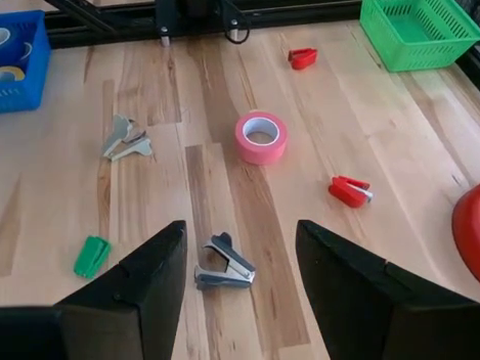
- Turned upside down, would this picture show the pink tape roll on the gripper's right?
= no
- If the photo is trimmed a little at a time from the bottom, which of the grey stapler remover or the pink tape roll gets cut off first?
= the grey stapler remover
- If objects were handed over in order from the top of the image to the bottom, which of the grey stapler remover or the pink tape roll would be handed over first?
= the pink tape roll
